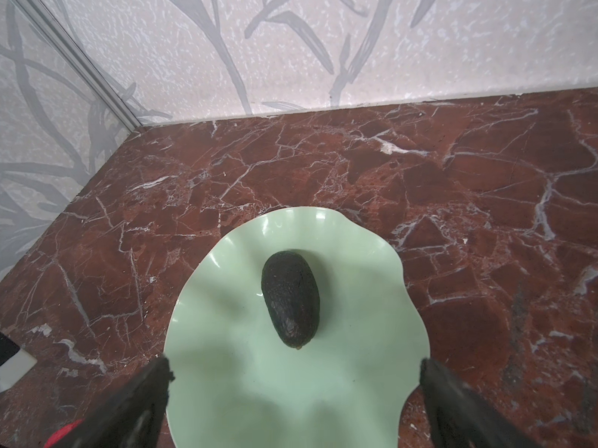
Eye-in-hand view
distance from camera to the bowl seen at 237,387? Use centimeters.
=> ~24 cm
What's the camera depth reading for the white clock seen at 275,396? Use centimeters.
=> Can't see any white clock
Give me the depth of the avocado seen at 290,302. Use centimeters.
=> ~23 cm
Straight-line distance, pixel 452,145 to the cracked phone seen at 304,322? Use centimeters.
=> No cracked phone in view
